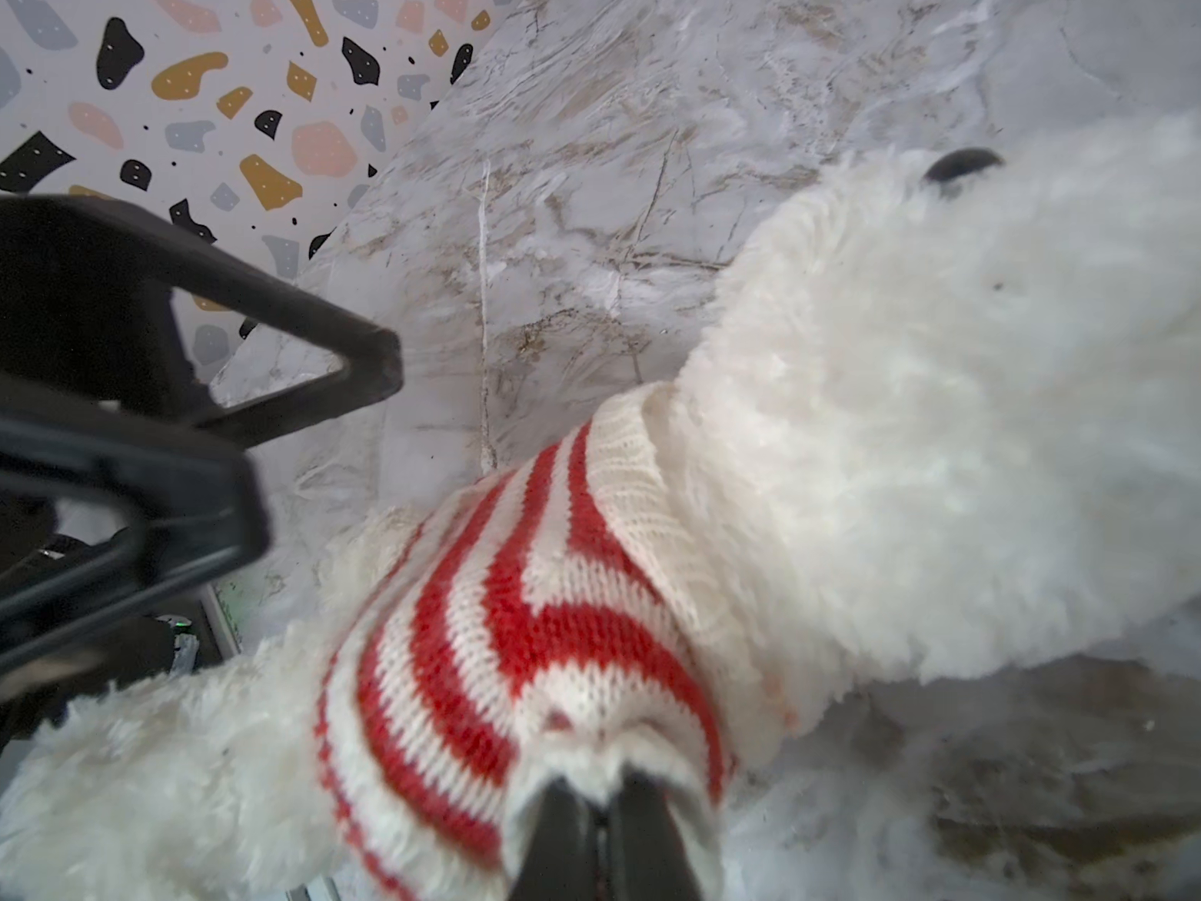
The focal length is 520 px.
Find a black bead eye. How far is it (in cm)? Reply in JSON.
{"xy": [963, 162], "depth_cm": 10.5}
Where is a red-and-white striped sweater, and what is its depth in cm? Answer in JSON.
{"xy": [523, 668], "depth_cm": 8.4}
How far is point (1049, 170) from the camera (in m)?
0.091
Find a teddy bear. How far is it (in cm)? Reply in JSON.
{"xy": [999, 422], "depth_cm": 8.4}
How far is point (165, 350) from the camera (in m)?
0.131
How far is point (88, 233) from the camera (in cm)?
11.8
